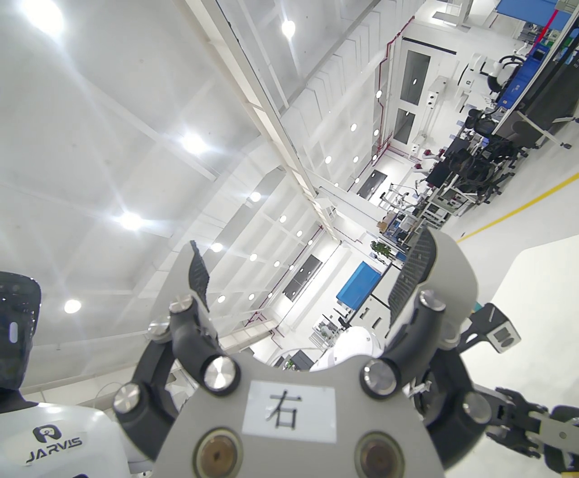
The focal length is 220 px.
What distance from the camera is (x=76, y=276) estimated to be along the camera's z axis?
2676 mm

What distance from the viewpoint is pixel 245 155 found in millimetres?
3597

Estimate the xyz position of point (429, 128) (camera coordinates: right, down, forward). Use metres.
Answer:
(3.574, -2.516, 5.628)

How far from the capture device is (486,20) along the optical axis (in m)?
3.831

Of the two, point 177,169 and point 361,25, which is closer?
point 177,169

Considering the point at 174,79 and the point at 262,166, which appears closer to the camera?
the point at 174,79

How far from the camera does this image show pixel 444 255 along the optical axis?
0.273ft

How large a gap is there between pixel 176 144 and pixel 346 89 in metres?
3.405

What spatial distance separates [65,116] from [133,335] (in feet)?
12.363

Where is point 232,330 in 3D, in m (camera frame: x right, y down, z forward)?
(-1.702, 2.971, 5.936)

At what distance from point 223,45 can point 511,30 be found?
525.2 cm

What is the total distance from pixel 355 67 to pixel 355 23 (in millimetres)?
698

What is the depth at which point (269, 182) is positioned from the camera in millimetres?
4486

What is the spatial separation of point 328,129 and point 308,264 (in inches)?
150.17

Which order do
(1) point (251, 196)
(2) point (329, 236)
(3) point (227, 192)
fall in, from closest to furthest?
(3) point (227, 192) → (1) point (251, 196) → (2) point (329, 236)

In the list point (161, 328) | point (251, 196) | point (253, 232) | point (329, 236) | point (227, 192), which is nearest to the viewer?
point (161, 328)

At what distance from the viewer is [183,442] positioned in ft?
0.153

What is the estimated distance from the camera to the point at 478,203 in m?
3.864

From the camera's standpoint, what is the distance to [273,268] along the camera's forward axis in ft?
20.817

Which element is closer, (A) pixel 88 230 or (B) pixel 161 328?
(B) pixel 161 328

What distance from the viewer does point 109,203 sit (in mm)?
2584

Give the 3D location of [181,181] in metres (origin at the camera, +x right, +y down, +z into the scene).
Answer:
(-1.674, -0.647, 3.174)

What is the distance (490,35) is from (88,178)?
7.062m
